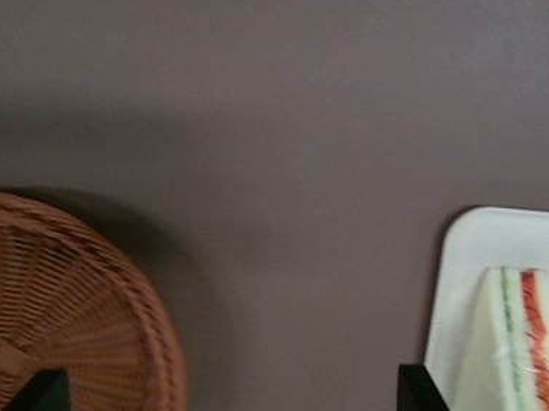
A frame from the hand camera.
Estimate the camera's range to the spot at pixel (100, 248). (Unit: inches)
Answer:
15.6in.
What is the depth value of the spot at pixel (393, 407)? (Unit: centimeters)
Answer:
48.4cm.
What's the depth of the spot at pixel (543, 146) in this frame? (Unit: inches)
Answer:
16.6in.
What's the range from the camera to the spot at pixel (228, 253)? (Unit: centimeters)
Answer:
45.4cm.
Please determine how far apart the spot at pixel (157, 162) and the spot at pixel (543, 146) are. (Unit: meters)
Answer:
0.299m.
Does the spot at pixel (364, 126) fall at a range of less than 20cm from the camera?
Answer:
No.
